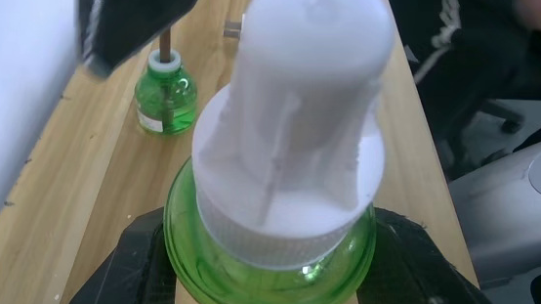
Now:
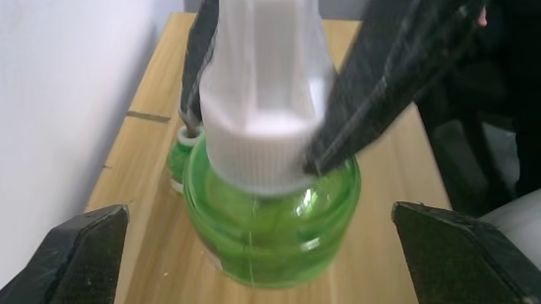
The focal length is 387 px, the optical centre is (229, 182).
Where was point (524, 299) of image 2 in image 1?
on the gripper
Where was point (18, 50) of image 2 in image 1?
out of view
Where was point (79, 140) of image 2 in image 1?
[33, 64]
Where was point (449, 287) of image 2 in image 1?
on the gripper
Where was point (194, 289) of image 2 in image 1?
hidden
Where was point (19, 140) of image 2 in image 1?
out of view
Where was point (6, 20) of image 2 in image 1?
out of view
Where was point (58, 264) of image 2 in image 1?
on the gripper
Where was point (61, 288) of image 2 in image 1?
on the gripper
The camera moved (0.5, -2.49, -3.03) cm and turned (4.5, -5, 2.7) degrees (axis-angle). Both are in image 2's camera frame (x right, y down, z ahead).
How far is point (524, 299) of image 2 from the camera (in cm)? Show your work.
Match in image 1: it moves with the camera, so can't triangulate
Depth by eye ≈ 5.9 cm
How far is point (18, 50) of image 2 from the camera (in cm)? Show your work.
Match in image 1: out of view, so can't triangulate
Depth by eye ≈ 27.2 cm
